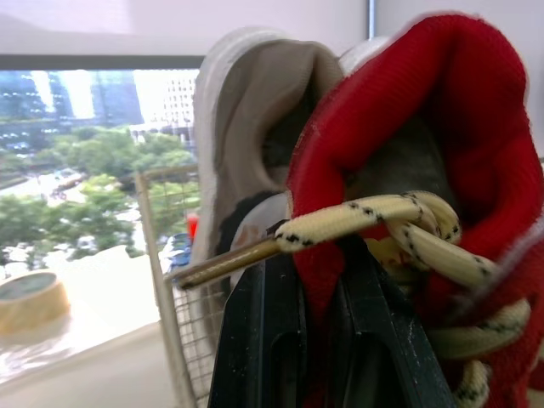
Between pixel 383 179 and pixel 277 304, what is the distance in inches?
1.97

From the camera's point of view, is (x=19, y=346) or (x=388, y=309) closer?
(x=388, y=309)

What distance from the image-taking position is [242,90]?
0.541 ft

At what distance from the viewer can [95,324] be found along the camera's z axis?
400mm

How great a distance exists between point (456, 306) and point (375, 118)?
0.134ft

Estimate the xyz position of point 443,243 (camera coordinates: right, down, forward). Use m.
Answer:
(0.032, 0.008, 0.065)

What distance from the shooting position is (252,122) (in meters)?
0.159

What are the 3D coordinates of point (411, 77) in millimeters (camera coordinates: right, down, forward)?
(26, -25, 66)

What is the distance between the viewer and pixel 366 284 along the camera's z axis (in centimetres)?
6.4

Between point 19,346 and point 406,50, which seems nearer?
point 406,50

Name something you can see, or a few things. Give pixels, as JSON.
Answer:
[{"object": "yellow lace", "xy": [399, 224]}]

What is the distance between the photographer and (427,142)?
86 millimetres

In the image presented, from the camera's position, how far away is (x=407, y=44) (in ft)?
0.217

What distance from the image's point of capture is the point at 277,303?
6.2cm

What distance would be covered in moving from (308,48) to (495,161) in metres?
0.100

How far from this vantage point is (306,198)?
0.065 metres

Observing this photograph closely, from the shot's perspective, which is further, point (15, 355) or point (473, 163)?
point (15, 355)
